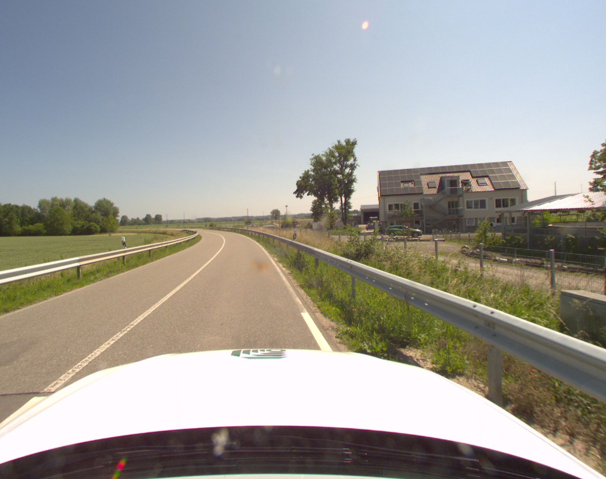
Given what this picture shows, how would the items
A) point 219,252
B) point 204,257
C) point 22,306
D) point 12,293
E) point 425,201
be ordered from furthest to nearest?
point 425,201 → point 219,252 → point 204,257 → point 12,293 → point 22,306

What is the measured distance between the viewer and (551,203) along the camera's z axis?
71.6ft

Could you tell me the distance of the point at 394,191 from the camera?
55.6 metres

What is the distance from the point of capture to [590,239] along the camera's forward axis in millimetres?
19690

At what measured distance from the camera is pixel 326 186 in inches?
2901

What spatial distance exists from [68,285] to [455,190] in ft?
187

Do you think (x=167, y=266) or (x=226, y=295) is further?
(x=167, y=266)

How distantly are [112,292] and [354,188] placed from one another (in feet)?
199

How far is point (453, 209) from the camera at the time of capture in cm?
5398

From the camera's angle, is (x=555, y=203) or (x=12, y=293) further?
(x=555, y=203)

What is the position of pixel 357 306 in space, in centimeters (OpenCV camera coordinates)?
(92, 116, 623)

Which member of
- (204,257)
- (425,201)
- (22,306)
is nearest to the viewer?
(22,306)

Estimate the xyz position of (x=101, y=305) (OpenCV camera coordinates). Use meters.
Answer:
(-4.23, 1.38, 6.59)

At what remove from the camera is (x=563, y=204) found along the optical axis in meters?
20.9

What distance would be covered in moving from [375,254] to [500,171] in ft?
168

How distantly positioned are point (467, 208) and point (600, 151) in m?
18.2

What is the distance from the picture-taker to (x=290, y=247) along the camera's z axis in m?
18.7

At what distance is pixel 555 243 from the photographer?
64.6ft

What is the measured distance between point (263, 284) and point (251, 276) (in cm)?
146

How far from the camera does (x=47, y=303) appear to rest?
22.5 feet

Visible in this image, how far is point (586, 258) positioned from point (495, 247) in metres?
4.72

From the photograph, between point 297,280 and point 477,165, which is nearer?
point 297,280

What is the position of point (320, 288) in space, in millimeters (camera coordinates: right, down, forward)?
(349, 1101, 7980)
